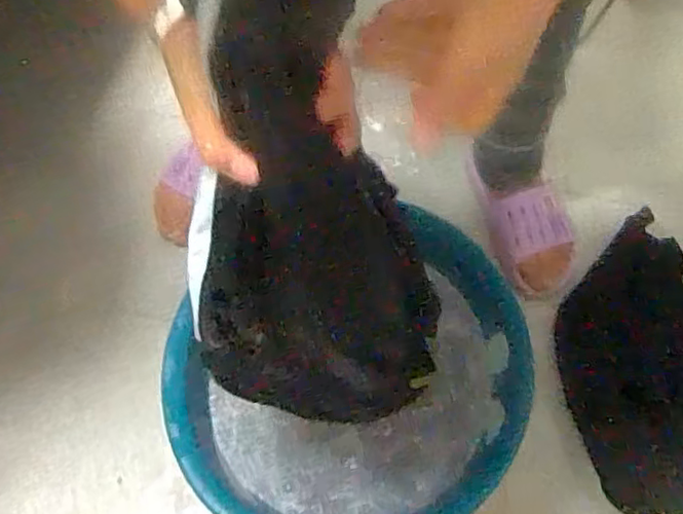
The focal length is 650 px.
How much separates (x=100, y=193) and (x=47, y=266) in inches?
4.82

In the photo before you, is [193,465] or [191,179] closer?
[193,465]

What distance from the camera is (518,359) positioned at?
2.235 ft

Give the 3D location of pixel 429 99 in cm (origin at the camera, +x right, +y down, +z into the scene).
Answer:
(13.1, -23.1, 91.7)

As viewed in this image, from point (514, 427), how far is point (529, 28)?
1.480 ft

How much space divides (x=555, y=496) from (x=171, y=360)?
0.455m

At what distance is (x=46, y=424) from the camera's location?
84.5cm

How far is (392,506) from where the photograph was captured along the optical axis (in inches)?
27.15

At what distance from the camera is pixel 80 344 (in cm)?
90.2

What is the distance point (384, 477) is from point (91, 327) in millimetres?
447

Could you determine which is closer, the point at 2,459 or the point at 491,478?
the point at 491,478

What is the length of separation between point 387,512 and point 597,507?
25.4 centimetres

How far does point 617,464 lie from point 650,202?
0.348 metres

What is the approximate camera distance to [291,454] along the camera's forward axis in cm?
71.7

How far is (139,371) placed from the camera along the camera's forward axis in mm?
893

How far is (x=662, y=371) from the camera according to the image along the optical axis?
0.731 m

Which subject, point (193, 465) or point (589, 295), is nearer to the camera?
point (193, 465)

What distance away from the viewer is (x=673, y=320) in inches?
29.31

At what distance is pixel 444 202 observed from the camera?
91.8cm

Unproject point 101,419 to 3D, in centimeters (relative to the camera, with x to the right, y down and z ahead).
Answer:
(-28.4, 19.2, 84.8)

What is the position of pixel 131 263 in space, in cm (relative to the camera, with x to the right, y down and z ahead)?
(-28.5, 0.5, 95.0)
